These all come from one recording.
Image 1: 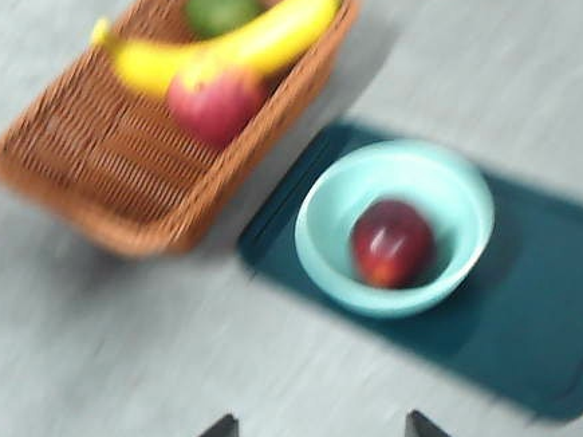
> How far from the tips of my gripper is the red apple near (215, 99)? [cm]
37.5cm
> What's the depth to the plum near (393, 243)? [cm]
37.6cm
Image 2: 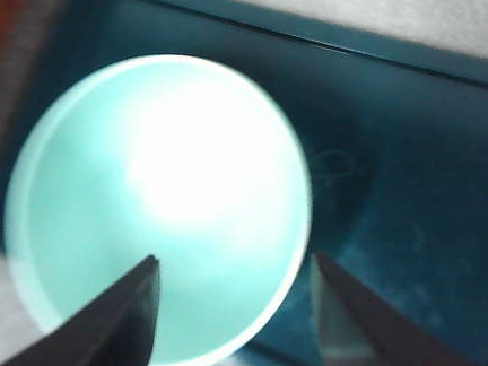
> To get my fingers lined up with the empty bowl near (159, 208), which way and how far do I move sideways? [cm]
Left: 3.7cm
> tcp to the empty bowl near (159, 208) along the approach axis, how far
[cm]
12.0cm
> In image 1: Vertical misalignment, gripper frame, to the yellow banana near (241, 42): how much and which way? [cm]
Up: 8.0cm
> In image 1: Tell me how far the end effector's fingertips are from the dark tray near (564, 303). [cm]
31.9cm
